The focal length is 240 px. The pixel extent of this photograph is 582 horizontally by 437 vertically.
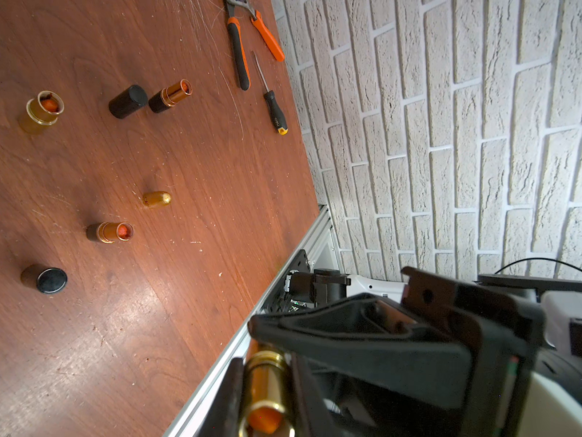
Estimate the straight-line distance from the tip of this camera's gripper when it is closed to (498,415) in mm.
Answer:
91

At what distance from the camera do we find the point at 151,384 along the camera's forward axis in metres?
0.29

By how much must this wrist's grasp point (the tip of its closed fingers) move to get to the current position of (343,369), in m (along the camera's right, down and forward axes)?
(0.028, 0.001, 0.000)

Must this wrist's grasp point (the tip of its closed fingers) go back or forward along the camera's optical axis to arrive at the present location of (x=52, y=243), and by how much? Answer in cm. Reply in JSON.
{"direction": "forward", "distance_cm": 11.9}

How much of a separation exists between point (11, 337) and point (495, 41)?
2.597 feet

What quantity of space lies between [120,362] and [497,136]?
755 millimetres

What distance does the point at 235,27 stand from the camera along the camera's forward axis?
0.43 metres

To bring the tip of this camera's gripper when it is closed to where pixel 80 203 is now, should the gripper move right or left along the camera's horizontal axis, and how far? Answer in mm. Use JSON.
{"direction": "left", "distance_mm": 209}

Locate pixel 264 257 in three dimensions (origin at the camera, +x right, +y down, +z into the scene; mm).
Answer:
(-58, 77, 502)

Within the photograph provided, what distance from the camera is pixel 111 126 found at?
26.3 cm

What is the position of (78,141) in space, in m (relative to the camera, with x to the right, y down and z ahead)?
(-0.220, -0.074, 0.234)

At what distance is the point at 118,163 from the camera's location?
0.875 ft

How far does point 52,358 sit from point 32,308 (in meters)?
0.05

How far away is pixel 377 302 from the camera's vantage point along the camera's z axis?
139 millimetres

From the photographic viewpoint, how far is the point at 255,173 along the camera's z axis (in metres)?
0.49

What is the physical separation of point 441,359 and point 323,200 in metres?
0.71

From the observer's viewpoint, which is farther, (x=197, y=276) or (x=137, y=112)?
(x=197, y=276)

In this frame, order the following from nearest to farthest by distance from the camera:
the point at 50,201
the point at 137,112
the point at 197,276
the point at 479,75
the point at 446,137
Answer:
1. the point at 50,201
2. the point at 137,112
3. the point at 197,276
4. the point at 479,75
5. the point at 446,137

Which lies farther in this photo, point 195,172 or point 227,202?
point 227,202

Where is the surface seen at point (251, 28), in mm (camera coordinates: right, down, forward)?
(-82, -354, 492)

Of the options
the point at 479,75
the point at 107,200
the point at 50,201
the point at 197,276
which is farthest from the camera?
the point at 479,75

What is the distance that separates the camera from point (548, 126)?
51.7cm

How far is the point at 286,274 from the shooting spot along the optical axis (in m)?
0.56

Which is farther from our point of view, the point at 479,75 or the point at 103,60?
the point at 479,75

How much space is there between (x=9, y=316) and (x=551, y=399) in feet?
1.13

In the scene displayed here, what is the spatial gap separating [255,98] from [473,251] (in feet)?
2.14

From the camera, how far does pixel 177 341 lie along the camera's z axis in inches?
12.62
